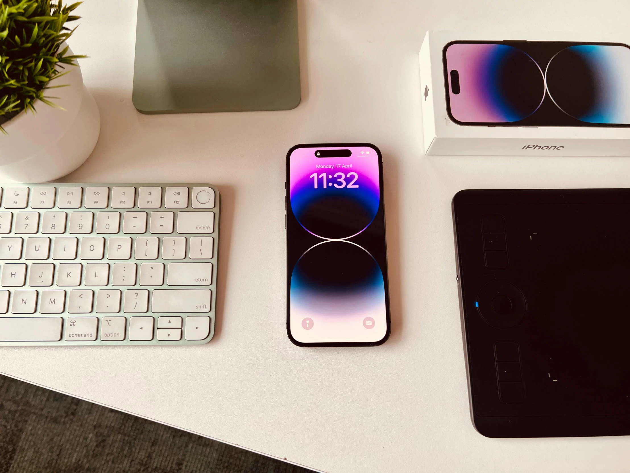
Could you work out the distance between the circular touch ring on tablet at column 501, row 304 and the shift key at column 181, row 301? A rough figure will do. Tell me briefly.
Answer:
~224 mm
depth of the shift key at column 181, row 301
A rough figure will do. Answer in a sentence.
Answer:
The depth is 353 mm.
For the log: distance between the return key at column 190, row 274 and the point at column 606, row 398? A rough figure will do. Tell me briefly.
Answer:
About 296 mm.
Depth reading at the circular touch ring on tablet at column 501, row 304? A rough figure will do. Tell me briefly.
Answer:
Around 348 mm.
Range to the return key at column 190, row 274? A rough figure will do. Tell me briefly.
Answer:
Looks like 357 mm.
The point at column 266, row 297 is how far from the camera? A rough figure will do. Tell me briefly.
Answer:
Maybe 361 mm.
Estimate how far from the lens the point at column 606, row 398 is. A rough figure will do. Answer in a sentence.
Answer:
The depth is 336 mm.
